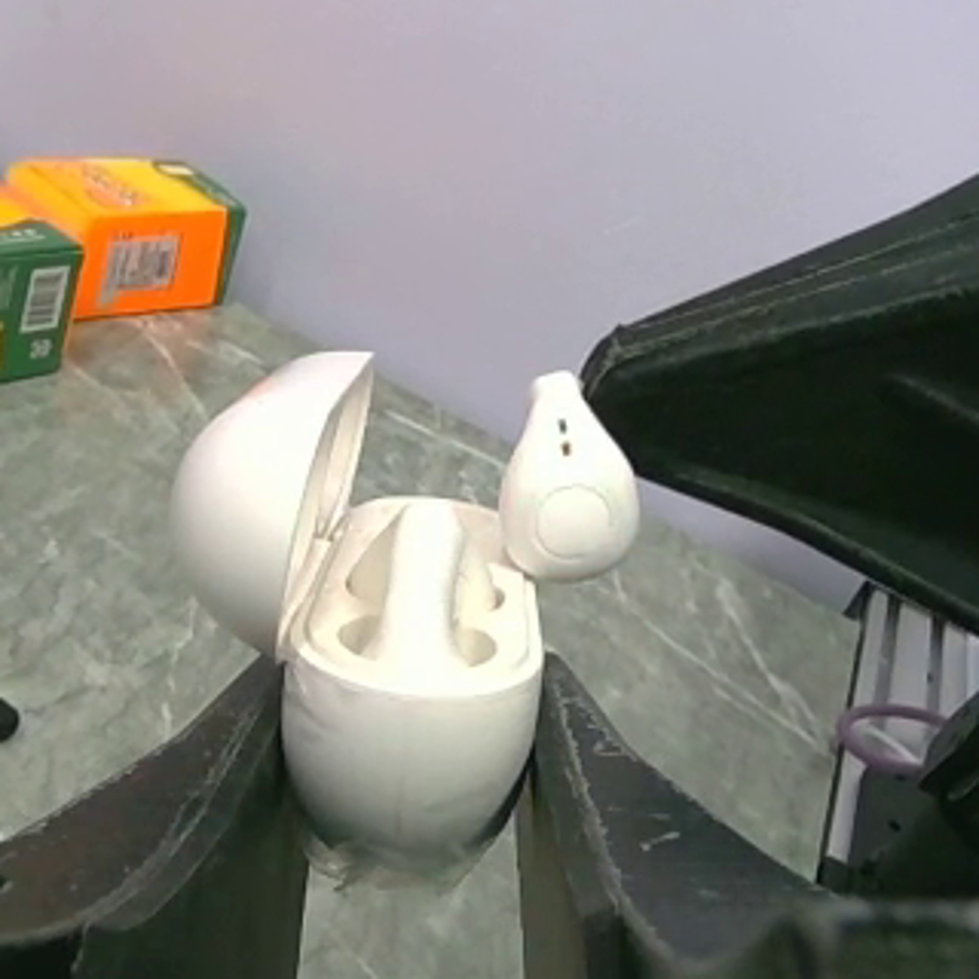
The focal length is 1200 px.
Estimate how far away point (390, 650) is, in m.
0.10
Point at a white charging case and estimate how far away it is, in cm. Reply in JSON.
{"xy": [390, 601], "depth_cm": 11.1}
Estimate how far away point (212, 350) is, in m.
0.72
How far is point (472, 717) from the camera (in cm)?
10.3
